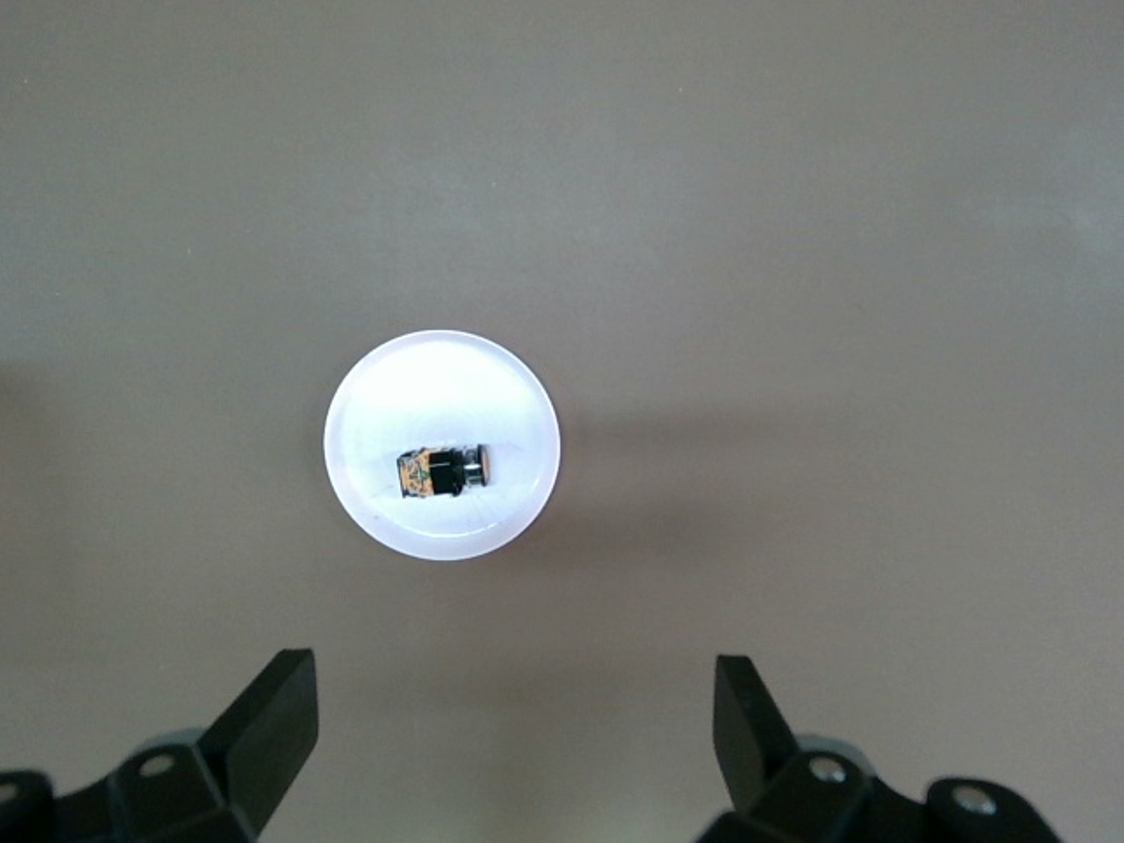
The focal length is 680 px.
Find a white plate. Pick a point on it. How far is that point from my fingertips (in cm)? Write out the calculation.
Where the fingertips would meet: at (521, 672), depth ≈ 16.4 cm
White plate: at (431, 387), depth ≈ 54.3 cm
Ahead = object depth - fingertip depth = 54.3 - 16.4 = 37.9 cm
Right of the fingertips ≈ -9.7 cm
Down from the fingertips ≈ -8.9 cm
Total distance = √(ahead² + right² + down²) = √(37.9² + (-9.7)² + (-8.9)²) = 40.1 cm
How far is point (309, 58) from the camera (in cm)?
50.4
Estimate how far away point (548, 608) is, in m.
0.580
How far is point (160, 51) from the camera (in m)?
0.500
